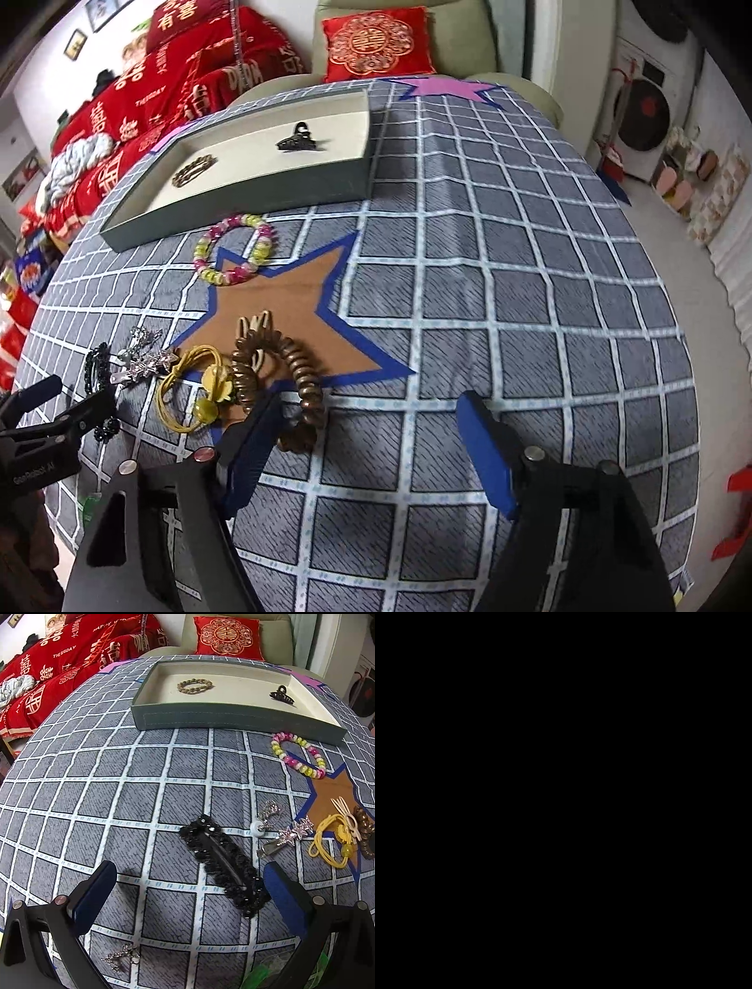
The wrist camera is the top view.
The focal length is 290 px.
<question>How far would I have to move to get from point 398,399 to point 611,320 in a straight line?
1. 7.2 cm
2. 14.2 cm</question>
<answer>2</answer>
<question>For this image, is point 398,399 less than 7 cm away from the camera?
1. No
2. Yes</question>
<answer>1</answer>
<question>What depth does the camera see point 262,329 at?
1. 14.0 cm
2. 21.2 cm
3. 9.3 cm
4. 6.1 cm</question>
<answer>1</answer>
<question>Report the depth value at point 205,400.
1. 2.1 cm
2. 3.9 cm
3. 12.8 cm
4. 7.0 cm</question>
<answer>3</answer>
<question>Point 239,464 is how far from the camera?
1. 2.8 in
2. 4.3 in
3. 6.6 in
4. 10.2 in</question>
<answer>1</answer>
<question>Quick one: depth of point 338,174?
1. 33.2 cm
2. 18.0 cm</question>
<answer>2</answer>
